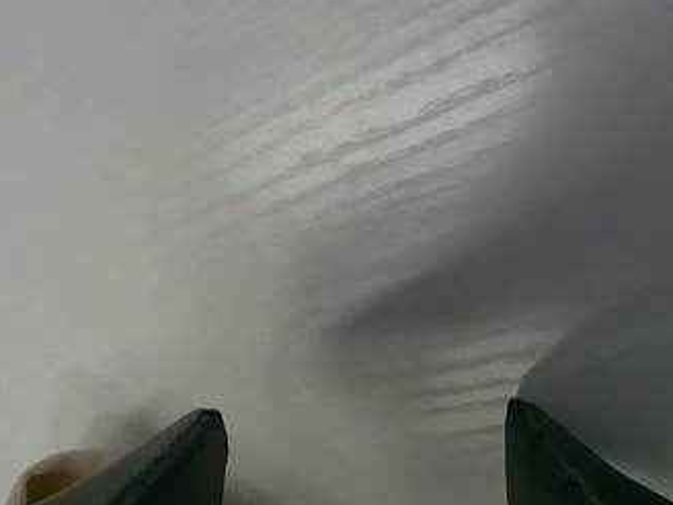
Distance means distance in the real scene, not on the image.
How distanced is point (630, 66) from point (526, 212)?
2.8 cm

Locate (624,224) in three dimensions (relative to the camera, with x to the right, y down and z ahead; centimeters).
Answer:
(4.5, -0.4, 12.5)

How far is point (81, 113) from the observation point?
6.77 inches

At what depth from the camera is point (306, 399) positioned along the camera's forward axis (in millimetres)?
170

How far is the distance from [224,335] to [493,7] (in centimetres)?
8.9

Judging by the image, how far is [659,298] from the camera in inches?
4.98

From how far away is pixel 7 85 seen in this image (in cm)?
17.9

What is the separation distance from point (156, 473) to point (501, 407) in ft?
0.223

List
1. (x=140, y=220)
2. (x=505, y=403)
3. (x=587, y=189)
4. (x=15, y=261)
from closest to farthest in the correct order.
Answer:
(x=587, y=189) → (x=505, y=403) → (x=140, y=220) → (x=15, y=261)

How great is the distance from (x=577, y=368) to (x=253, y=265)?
0.218 feet

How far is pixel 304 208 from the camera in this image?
0.504 ft

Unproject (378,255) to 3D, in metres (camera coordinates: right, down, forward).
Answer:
(0.008, 0.001, 0.149)

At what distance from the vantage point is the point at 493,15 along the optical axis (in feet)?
0.408

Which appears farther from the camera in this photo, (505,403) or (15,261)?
(15,261)

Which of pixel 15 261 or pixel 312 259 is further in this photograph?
pixel 15 261

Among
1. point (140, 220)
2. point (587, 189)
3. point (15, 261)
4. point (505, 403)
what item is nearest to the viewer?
point (587, 189)

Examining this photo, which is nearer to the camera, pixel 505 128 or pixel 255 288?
pixel 505 128

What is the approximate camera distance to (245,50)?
148 millimetres

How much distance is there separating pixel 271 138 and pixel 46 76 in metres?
0.054

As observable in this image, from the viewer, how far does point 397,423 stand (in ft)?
0.528

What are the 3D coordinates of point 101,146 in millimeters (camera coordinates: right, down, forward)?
(-48, -21, 173)

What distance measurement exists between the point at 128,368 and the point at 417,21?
110mm

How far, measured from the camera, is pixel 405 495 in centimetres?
16.7
